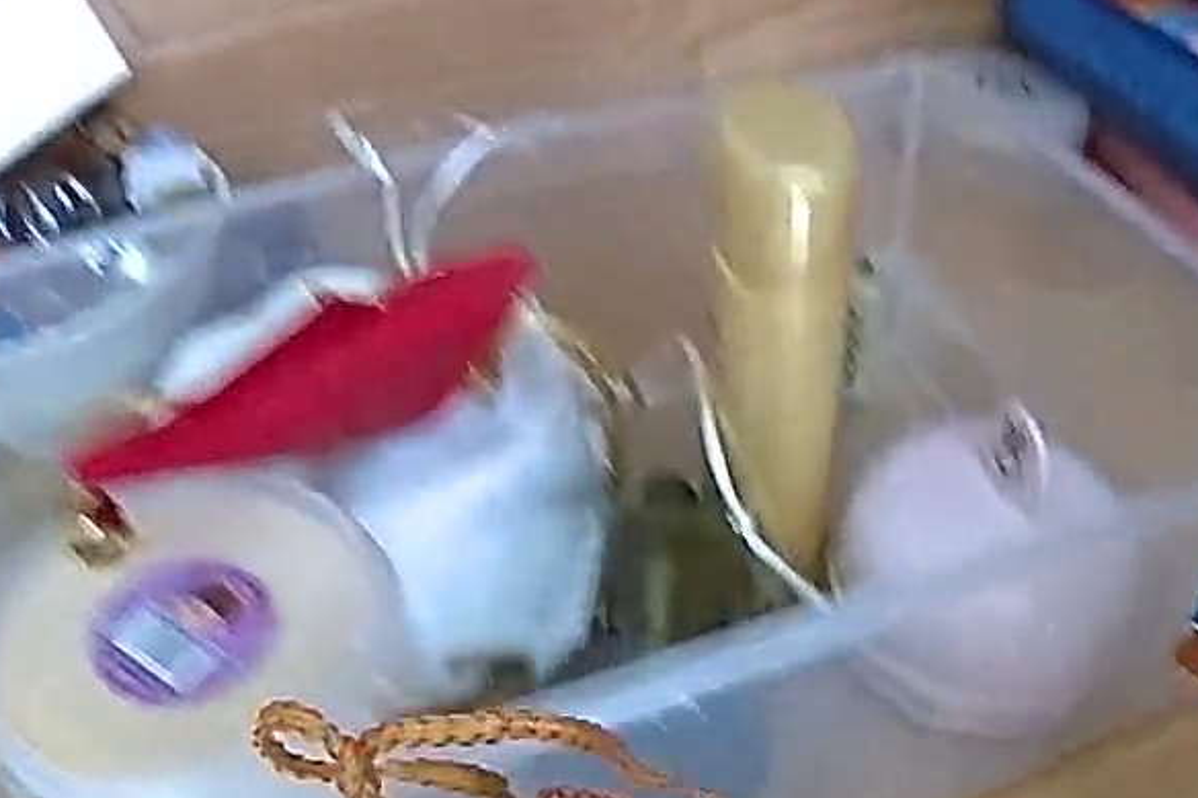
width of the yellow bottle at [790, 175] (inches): 0.9
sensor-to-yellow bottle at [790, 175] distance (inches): 7.6
